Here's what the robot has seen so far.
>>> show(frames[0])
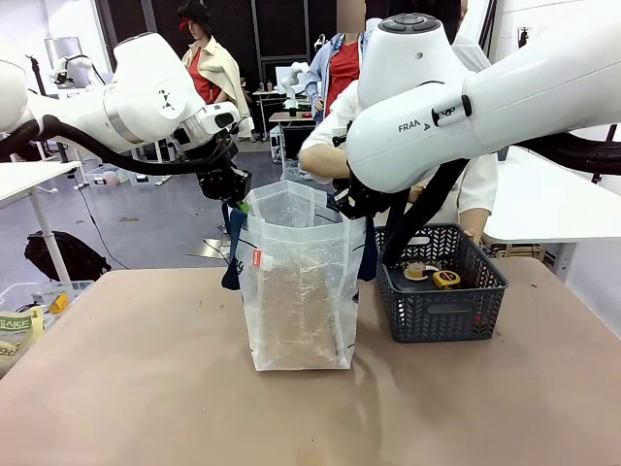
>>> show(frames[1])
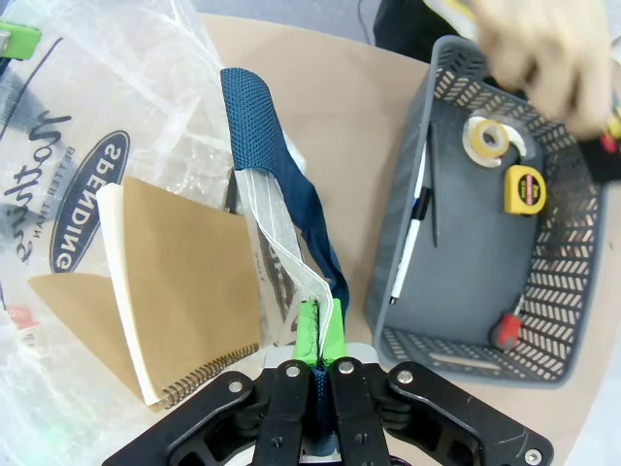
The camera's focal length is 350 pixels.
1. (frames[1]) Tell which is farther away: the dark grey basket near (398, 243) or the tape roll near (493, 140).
tape roll
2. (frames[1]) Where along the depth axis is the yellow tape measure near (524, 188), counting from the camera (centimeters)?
38.7
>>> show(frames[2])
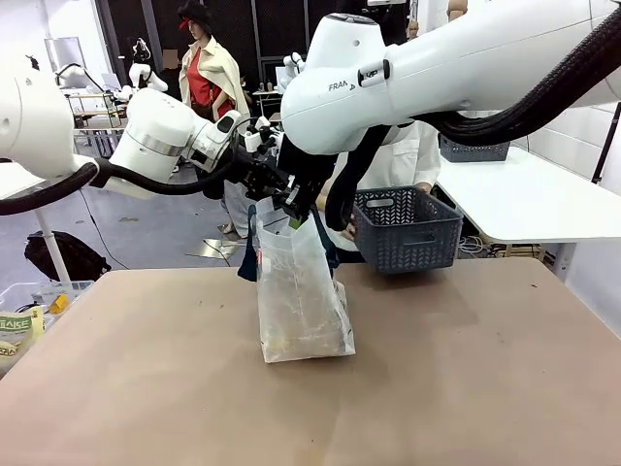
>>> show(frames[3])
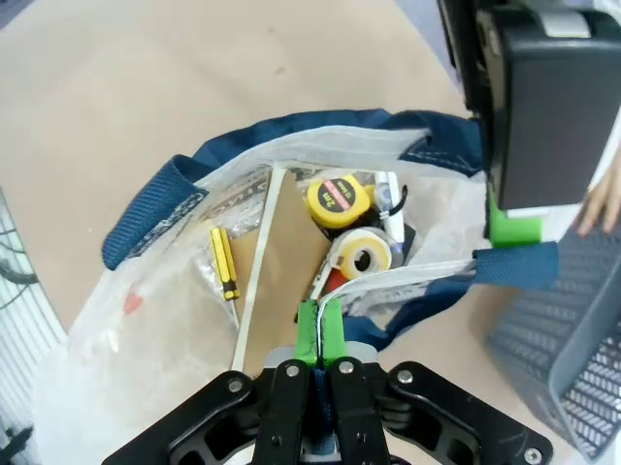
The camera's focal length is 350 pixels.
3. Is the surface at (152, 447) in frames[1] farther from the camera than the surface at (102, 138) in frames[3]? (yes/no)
no
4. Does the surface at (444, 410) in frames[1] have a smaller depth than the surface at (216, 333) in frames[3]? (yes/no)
yes
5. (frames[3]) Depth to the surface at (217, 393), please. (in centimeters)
9.2
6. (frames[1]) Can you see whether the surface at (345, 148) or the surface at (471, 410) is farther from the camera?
surface at (345, 148)
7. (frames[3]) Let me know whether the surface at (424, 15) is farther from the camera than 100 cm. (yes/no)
no
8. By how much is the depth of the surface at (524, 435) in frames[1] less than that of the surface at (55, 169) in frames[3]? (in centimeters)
30.4
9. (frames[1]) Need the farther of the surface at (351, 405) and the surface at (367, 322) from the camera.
surface at (367, 322)
